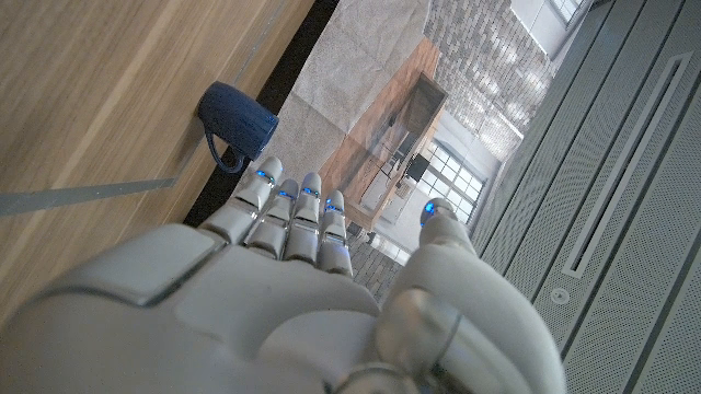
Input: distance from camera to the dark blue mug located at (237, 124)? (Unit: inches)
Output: 14.9 in
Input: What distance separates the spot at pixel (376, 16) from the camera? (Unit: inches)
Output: 28.5 in
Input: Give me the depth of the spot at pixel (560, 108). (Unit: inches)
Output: 66.8 in
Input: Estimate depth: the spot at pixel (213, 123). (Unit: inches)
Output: 14.9 in
